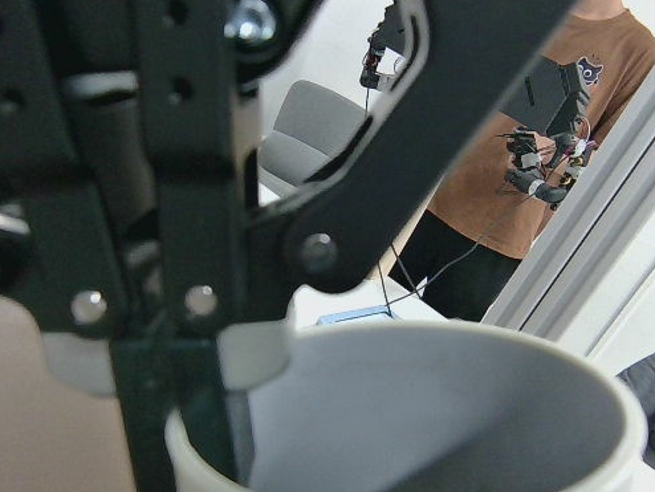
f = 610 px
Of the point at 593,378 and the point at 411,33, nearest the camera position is the point at 411,33.
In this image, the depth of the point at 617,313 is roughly 2.261 m.
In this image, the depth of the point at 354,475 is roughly 0.154 m.
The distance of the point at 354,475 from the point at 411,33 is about 0.109 m.
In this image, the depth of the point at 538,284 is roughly 0.513 m.
